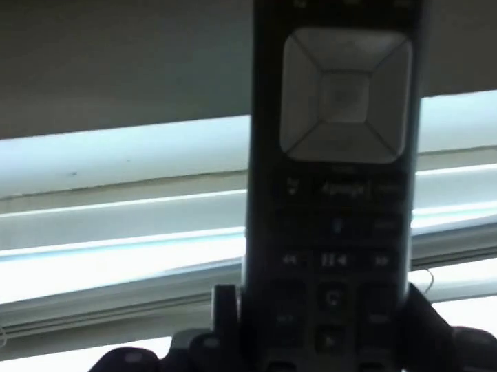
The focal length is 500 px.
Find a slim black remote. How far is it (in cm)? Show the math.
Location: (334, 113)
Opposite edges: (248, 203), (411, 210)
Size in pixels = √((411 − 248)² + (210 − 203)²) = 163 px
True size ≈ 4.5 cm
Distance from the camera = focal length × true size ÷ size in pixels = 500 × 4.5 ÷ 163 = 13.8 cm
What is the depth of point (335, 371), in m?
0.142
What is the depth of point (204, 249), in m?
0.425
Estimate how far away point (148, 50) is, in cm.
39.0
